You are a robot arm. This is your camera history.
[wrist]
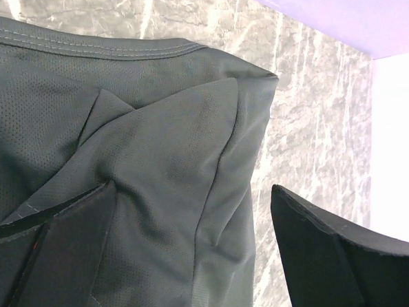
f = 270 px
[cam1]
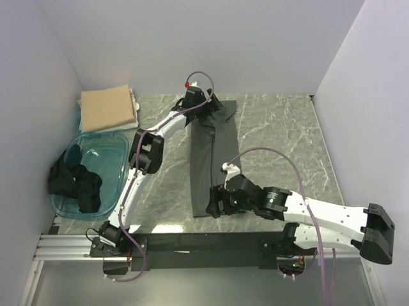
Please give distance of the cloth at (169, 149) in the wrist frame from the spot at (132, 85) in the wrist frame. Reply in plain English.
Approximately 4.6 centimeters.
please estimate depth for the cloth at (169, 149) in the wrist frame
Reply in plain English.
The depth is 16.2 centimeters.
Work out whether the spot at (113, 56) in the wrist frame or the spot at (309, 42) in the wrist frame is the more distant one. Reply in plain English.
I'd go with the spot at (309, 42) in the wrist frame.
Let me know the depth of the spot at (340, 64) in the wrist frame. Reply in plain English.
It's 39.1 centimeters away.
